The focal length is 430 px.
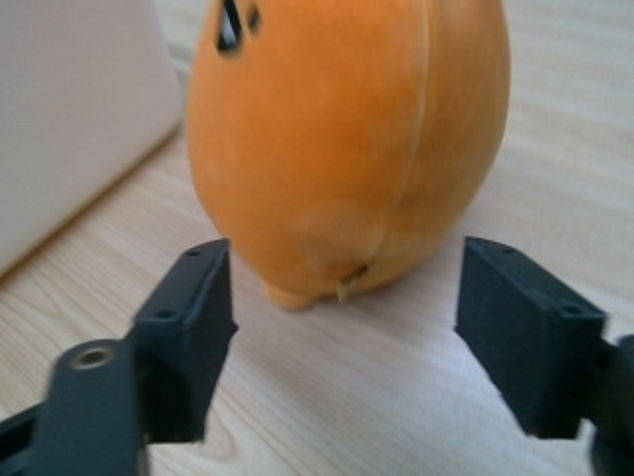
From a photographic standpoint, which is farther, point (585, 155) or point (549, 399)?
point (585, 155)

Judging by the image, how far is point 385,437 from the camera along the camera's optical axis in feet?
0.489

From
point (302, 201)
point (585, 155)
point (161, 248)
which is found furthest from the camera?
point (585, 155)

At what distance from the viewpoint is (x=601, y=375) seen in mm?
68

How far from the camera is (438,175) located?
0.113 meters

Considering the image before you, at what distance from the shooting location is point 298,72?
0.084 metres

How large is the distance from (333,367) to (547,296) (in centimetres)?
10.5

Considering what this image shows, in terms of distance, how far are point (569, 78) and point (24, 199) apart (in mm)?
308

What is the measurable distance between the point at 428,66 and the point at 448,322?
118 mm

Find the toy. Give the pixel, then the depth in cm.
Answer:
[345, 139], 10.5 cm

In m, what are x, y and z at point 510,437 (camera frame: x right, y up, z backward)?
(0.065, -0.067, -0.146)

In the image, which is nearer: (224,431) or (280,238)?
(280,238)

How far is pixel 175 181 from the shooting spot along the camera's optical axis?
0.233 metres

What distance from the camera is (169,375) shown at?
0.068 metres

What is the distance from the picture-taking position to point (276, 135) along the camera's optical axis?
11.0 centimetres

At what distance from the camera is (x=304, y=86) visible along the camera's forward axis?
8.8cm

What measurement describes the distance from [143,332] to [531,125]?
24.3cm

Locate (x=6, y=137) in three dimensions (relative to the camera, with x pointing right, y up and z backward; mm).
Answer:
(-125, 40, -169)
